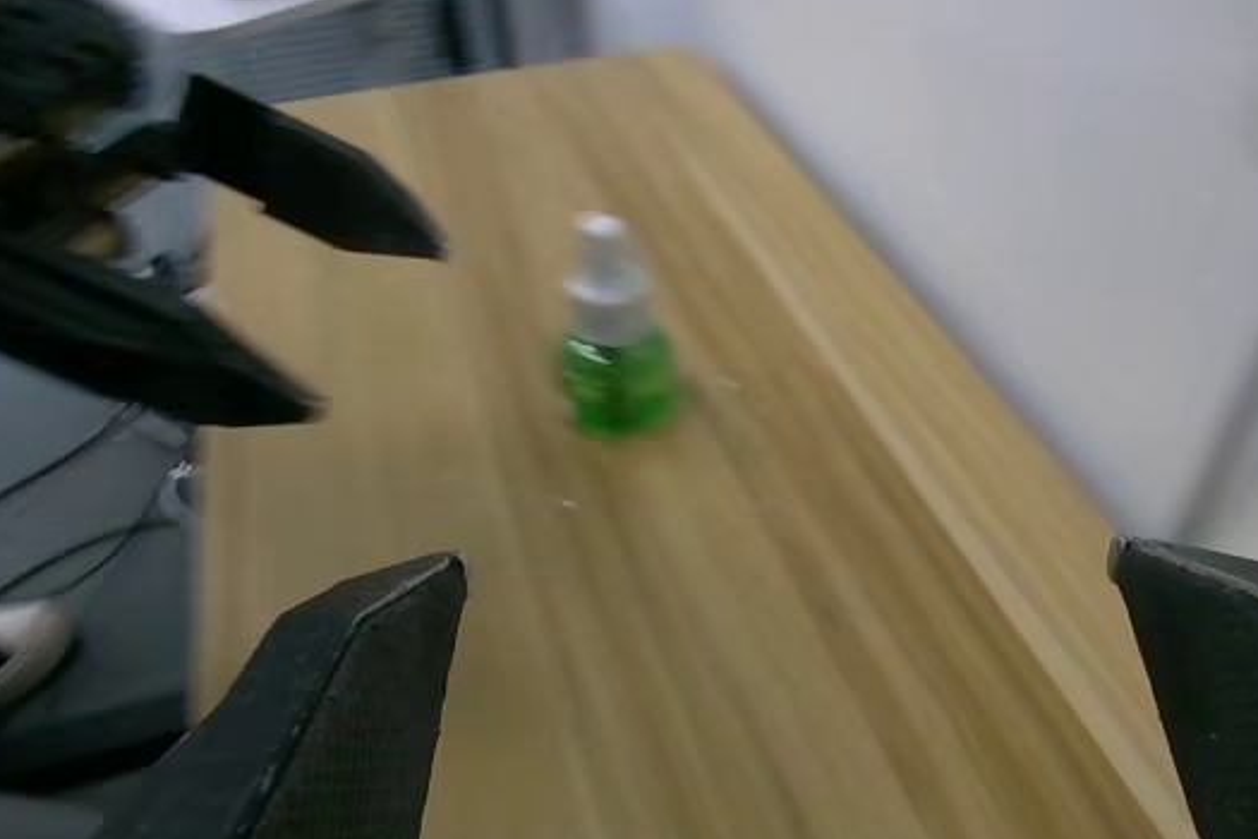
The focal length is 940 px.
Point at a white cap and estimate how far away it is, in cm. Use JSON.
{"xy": [607, 286], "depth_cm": 32.0}
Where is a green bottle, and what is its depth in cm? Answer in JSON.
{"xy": [617, 358], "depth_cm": 34.2}
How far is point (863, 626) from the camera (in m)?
0.32
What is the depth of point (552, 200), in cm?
49.8
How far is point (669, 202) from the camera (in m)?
0.50
